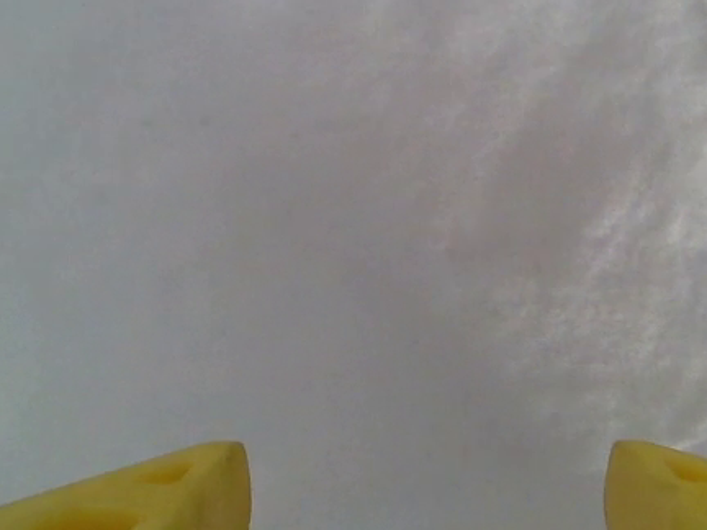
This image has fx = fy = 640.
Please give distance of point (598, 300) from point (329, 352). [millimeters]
Approx. 61 mm.
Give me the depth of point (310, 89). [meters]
Approx. 0.137 m.
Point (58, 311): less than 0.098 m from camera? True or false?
False.
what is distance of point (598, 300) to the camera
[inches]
Approx. 5.3 in.
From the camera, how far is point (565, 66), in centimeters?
Approx. 12.6 cm.
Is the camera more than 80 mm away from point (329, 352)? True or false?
True.
